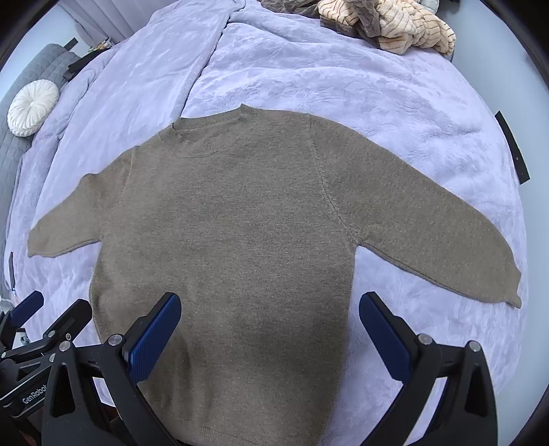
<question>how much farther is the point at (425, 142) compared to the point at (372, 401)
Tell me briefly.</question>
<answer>5 cm behind.</answer>
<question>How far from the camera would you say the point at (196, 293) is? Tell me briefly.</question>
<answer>Maybe 25 cm.</answer>
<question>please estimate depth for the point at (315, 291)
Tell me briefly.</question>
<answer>About 24 cm.</answer>
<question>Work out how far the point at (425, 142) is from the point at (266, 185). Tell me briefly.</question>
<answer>Looks like 26 cm.</answer>
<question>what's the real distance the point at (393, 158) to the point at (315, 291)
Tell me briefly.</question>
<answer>Approximately 21 cm.</answer>
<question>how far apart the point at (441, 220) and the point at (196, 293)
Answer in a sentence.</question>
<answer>They're about 34 cm apart.</answer>
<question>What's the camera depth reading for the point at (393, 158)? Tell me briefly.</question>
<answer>25 cm, roughly.</answer>
